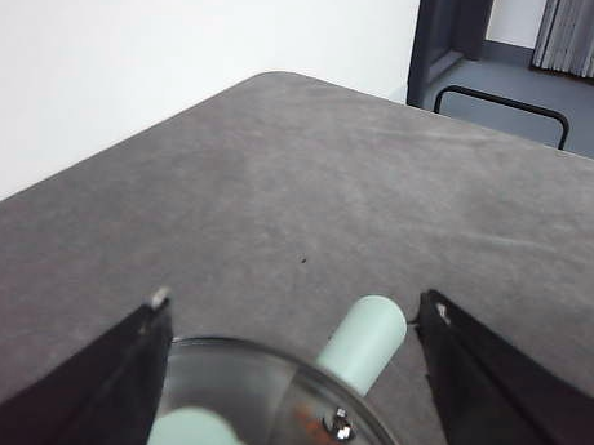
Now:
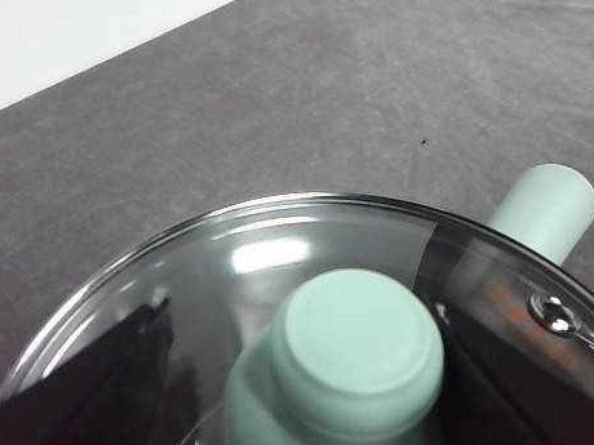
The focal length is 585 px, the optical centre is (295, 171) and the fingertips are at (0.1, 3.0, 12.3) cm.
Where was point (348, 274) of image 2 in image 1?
[185, 413]
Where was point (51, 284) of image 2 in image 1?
out of view
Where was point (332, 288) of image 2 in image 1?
[173, 424]
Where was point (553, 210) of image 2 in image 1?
[370, 336]
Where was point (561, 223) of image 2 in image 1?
[376, 346]
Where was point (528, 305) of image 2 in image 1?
[323, 418]
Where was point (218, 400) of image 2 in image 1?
out of view
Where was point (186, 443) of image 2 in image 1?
out of view
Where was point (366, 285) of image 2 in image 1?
[193, 423]
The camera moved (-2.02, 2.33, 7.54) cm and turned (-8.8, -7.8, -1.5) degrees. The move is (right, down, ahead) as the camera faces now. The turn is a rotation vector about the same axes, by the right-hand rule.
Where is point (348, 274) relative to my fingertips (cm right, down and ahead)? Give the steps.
Match in image 1: (185, 413)
Lens distortion: small
Without the rotation = (185, 413) rotated by (8.8, 7.8, 1.5) degrees = (265, 309)
Shift in x = 265 − 348 = -83 px
Pixels from centre = 265 − 295 = -30 px
Depth = (focal length × move right − pixels from centre × move ahead) ÷ shift = (585 × (-2.02) − (-30) × 7.54) ÷ (-83) = (-1181.7 − (-226.2)) ÷ (-83) = -955.5 ÷ (-83) = 11.5 cm
Right of the camera = (x − centre x) × depth ÷ focal length = (348 − 295) × 11.5 ÷ 585 = 1.0 cm
Down from the camera = (y − centre y) × depth ÷ focal length = (274 − 171) × 11.5 ÷ 585 = 2.0 cm
From the fingertips = (right, down, depth) − fingertips = (1.0, 2.0, 11.5) − (0.1, 3.0, 12.3) = (0.9, -1.0, -0.8) cm
Between the fingers? maybe
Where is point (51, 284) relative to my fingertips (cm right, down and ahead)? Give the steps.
Match in image 1: out of view, so can't triangulate
Depth by eye ≈ 34.1 cm
Right of the camera = (x − centre x) × depth ÷ focal length = (51 − 295) × 34.1 ÷ 585 = -14.2 cm
Down from the camera = (y − centre y) × depth ÷ focal length = (284 − 171) × 34.1 ÷ 585 = 6.6 cm
From the fingertips = (right, down, depth) − fingertips = (-14.2, 6.6, 34.1) − (0.1, 3.0, 12.3) = (-14.3, 3.6, 21.8) cm
Between the fingers? no
